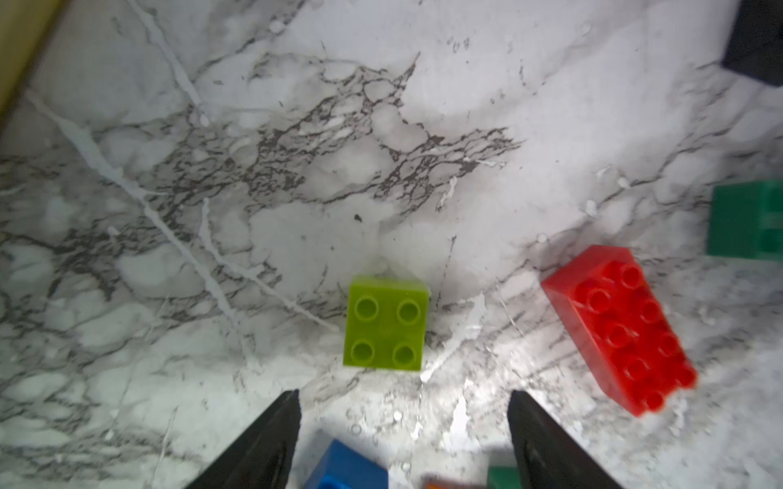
Break down the path from the hand to the blue brick located at [343, 471] into its three gripper-frame parts.
0.9 inches left, then 1.7 inches down, then 0.0 inches forward.
How far to the left or right of where the gripper is pointing is the lime brick located at [387, 304]?
0.2 inches left.
As viewed from the wrist camera, by how much is the lime brick located at [387, 304] above or below the gripper's line?
0.9 inches up.
